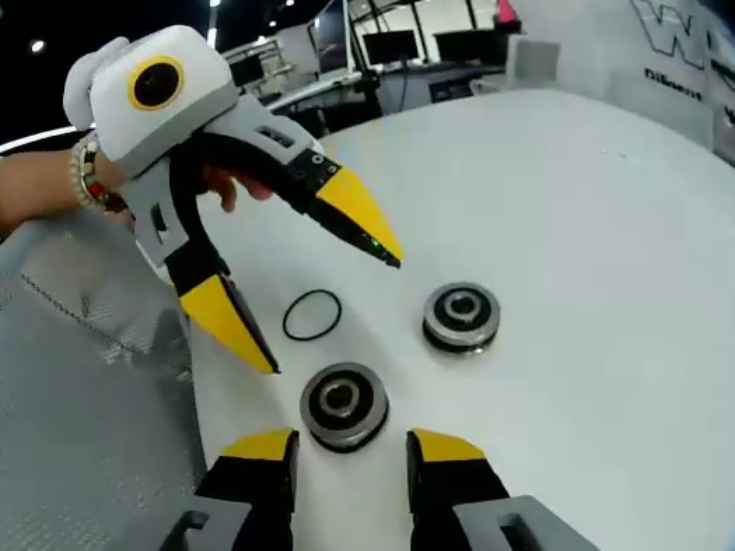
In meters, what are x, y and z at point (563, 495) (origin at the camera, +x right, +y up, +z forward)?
(0.088, -0.094, 0.080)

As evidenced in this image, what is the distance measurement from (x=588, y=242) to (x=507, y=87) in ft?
4.97

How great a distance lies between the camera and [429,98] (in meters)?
1.81

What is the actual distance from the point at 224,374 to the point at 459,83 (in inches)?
88.66

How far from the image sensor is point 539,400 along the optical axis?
119 mm

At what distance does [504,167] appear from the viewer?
309 millimetres

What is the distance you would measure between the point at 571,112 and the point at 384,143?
495 millimetres

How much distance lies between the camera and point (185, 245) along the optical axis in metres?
0.11

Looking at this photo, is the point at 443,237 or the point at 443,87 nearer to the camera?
the point at 443,237

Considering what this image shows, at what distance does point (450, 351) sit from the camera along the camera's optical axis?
0.15m

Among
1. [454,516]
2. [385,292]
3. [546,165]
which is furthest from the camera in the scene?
[546,165]

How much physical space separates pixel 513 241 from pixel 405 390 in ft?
0.47

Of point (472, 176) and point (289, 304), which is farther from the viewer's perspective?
point (472, 176)

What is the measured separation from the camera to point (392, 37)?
200.9cm

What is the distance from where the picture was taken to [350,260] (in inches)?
9.17

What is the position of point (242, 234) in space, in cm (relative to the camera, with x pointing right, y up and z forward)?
(-14.3, 4.8, 31.7)

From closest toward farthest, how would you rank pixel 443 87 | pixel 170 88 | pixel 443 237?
1. pixel 170 88
2. pixel 443 237
3. pixel 443 87

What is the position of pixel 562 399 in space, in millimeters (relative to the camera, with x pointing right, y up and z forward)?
(98, -60, 115)

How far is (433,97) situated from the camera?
70.74 inches

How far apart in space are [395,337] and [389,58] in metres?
2.82

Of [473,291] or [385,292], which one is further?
[385,292]

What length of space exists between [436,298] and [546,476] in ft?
0.36

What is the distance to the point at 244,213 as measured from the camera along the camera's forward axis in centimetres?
36.6
